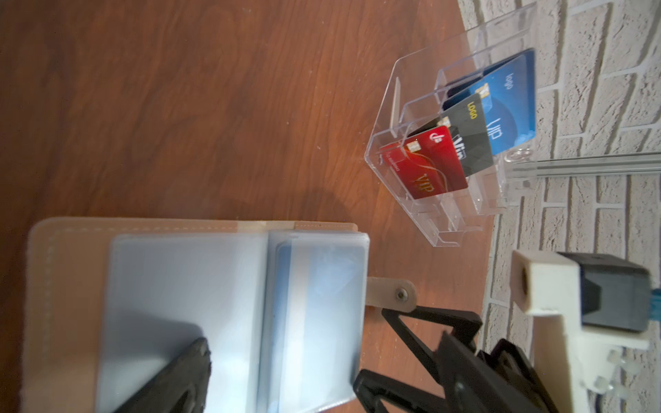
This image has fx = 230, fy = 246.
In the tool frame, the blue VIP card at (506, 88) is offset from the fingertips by 13.3 cm to the right, 8.8 cm up and 12.8 cm forward.
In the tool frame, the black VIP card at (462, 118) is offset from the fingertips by 10.7 cm to the right, 6.8 cm up and 13.0 cm forward.
